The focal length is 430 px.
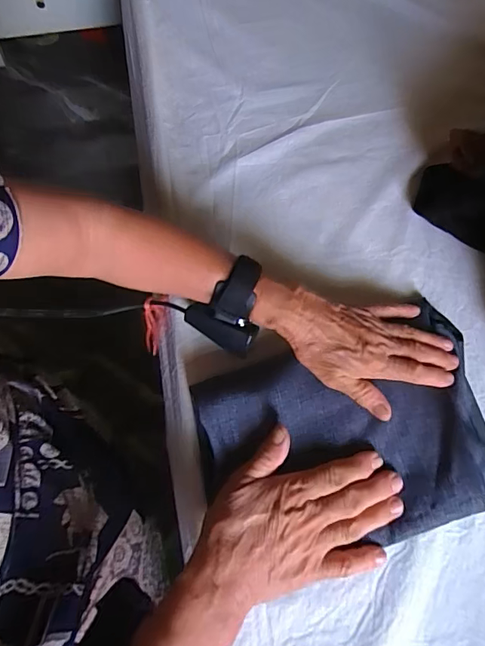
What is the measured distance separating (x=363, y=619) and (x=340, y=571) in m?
0.063

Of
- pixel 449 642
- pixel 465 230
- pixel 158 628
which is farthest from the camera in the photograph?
pixel 465 230

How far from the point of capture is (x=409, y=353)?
0.409m

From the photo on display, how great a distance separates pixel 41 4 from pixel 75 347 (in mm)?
787

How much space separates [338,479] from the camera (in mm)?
374

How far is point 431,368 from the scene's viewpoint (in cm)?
41.2

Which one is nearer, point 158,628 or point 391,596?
point 158,628

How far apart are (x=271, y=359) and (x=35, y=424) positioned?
0.760 ft

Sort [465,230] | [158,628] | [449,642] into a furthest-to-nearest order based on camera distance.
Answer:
[465,230]
[449,642]
[158,628]

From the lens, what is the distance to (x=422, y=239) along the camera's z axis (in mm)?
482

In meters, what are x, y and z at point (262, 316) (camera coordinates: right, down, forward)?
(0.018, -0.011, 0.387)

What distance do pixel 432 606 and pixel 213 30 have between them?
2.305 ft

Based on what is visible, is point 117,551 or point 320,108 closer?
point 117,551

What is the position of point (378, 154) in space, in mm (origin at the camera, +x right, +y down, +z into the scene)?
(177, -220, 512)

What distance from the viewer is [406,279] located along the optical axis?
0.470 meters

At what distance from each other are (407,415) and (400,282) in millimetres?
144

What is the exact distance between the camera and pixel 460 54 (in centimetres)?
54.4

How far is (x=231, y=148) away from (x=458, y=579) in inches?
19.07

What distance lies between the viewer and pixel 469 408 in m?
0.426

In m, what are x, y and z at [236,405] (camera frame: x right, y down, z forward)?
(-0.004, 0.064, 0.400)

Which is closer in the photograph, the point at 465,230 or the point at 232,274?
the point at 232,274

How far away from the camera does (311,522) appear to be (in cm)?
36.7

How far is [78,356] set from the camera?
3.089 feet
